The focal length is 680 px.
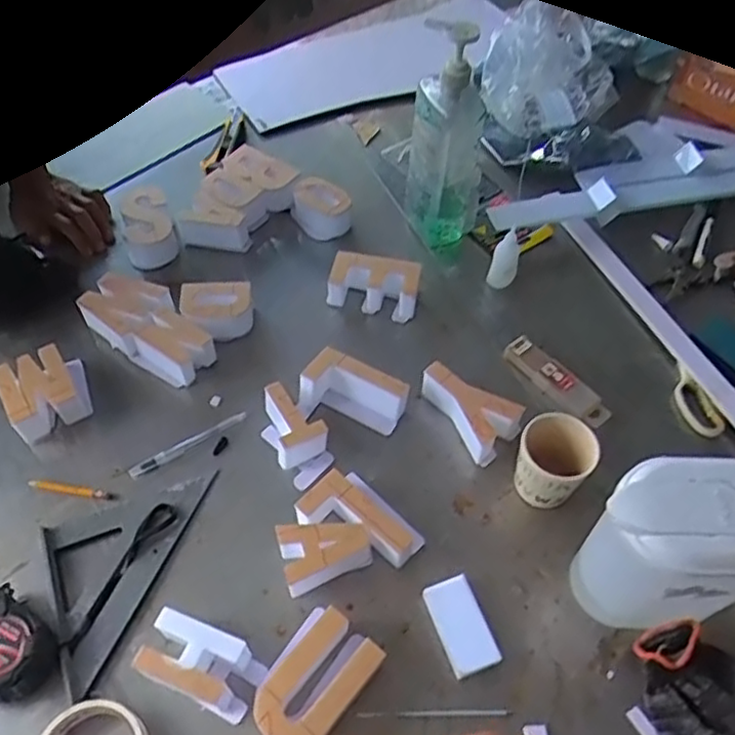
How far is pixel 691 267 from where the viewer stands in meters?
0.976

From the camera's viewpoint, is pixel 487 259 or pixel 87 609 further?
pixel 487 259

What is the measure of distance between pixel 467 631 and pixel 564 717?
0.107 metres

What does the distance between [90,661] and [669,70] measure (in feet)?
4.764

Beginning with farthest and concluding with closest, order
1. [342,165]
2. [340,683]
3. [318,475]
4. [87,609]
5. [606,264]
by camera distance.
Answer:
[342,165] > [606,264] > [318,475] > [87,609] > [340,683]

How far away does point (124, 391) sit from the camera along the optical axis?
2.700 ft

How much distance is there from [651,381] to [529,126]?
565mm

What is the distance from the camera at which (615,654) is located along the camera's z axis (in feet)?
2.074

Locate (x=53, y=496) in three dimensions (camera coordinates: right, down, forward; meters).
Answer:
(-0.333, 0.137, 0.719)

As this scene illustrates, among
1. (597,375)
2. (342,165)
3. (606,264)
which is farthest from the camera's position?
(342,165)

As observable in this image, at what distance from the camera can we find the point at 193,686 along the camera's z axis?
22.82 inches

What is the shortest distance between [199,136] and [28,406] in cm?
60.0

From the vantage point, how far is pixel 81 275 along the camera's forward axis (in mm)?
907

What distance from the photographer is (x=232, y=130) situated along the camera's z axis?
1.129m

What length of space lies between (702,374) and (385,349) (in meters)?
0.398

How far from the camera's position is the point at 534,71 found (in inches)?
46.99

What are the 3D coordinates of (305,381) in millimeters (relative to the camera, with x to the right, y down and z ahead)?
(-70, 16, 767)

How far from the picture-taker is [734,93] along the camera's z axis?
1.221 metres

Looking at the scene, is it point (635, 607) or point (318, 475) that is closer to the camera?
point (635, 607)

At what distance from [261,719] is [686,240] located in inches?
34.60

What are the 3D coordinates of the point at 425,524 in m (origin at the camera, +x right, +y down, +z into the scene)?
(0.061, 0.164, 0.707)

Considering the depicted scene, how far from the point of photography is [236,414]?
0.792m

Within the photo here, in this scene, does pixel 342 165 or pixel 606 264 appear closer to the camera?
pixel 606 264
